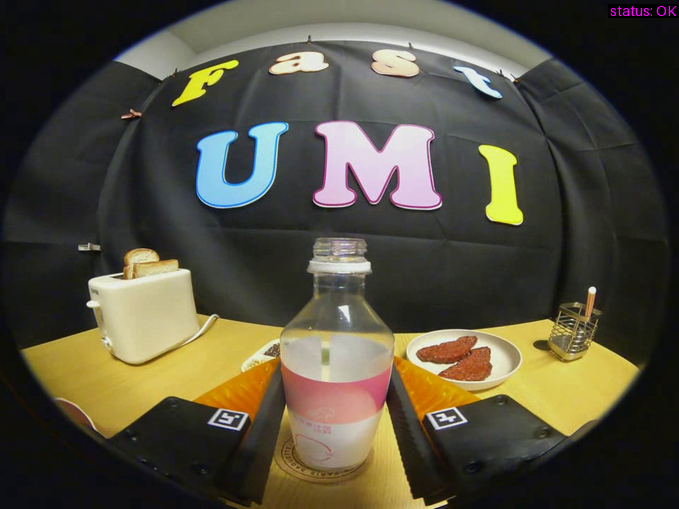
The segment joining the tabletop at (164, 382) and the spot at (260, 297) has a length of 38.7 cm.
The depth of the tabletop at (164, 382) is 20.7 cm.
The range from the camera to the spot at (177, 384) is 20.8 cm.
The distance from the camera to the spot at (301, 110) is 55.9 cm.
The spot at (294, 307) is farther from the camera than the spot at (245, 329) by 16.0 cm.
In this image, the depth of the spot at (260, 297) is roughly 58.4 cm.
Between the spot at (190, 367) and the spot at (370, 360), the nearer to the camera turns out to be the spot at (370, 360).
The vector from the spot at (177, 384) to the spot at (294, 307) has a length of 38.9 cm.
